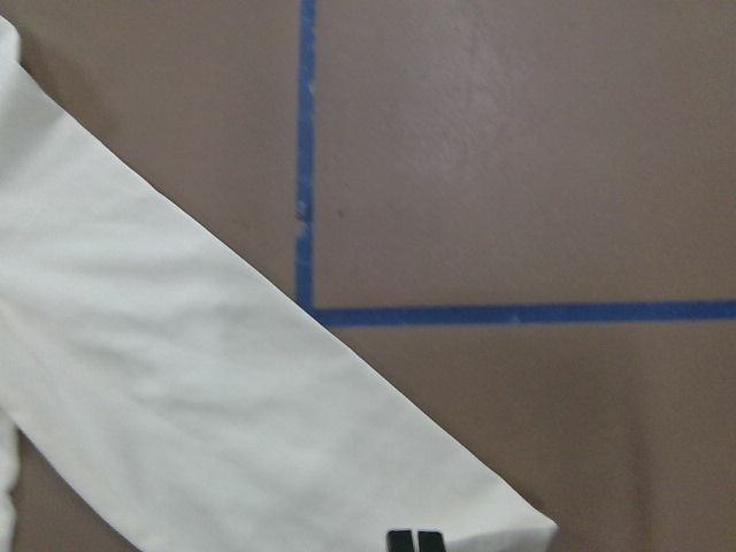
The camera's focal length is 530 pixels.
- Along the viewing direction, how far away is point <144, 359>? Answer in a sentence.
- From the viewpoint of this photo, point <144, 359> is 284 millimeters away.
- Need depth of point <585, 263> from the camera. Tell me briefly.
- The picture puts point <585, 263> at a depth of 278 millimeters.
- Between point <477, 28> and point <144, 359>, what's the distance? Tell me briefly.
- Between point <477, 28> and point <144, 359>, the distance is 265 millimeters.
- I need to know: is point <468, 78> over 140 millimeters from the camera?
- yes
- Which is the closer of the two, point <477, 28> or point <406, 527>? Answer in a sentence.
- Of point <406, 527> and point <477, 28>, the one nearer the lens is point <406, 527>.
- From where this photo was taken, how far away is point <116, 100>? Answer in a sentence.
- Relative to the camera, point <116, 100> sits at a depth of 323 millimeters.
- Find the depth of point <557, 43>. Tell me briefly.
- The picture puts point <557, 43> at a depth of 305 millimeters.
